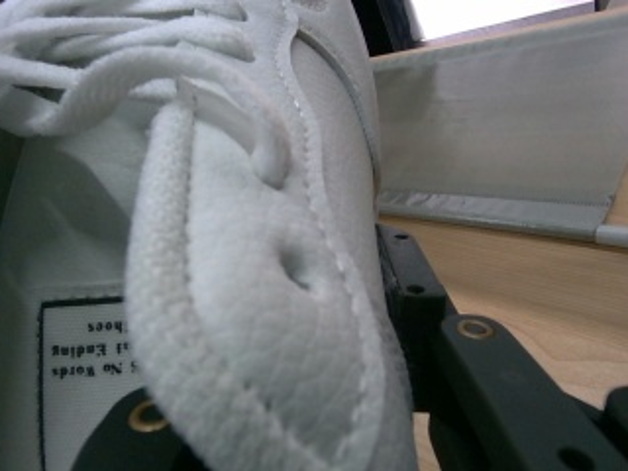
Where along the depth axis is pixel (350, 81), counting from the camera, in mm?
About 109 mm.
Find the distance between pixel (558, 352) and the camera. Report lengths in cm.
About 21.3 cm.
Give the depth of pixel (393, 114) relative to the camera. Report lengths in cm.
About 45.7 cm.
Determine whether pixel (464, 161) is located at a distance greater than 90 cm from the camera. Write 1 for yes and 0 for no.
0
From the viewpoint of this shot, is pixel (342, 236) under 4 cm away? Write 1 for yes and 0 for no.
0
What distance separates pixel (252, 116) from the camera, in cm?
About 7.7 cm.
